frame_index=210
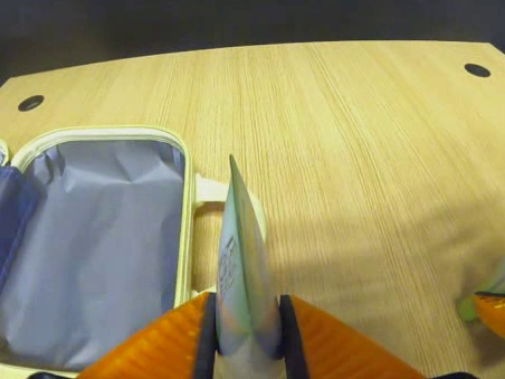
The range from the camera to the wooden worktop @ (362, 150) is 44.7 cm.
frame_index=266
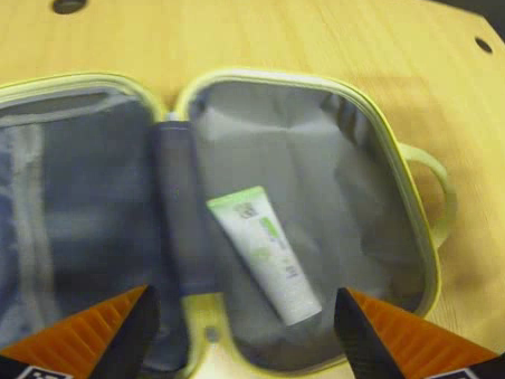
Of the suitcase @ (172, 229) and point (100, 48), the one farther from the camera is point (100, 48).
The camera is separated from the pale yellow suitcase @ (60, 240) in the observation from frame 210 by 35.8 cm.
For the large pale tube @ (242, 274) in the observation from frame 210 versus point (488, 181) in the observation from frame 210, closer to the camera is the large pale tube @ (242, 274) in the observation from frame 210.
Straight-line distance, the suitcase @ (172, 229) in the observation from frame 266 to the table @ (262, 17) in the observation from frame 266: 41.2 cm.
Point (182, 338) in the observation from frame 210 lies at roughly 11.2 cm from the camera.
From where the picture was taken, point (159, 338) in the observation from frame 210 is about 11.1 cm away.
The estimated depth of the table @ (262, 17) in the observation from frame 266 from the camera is 49.3 cm.
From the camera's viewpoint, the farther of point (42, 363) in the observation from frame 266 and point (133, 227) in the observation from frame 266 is point (133, 227) in the observation from frame 266.
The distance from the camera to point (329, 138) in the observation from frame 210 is 46.9 cm.
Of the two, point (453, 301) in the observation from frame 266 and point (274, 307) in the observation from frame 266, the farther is point (453, 301) in the observation from frame 266.
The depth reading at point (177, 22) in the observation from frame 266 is 44.7 cm.
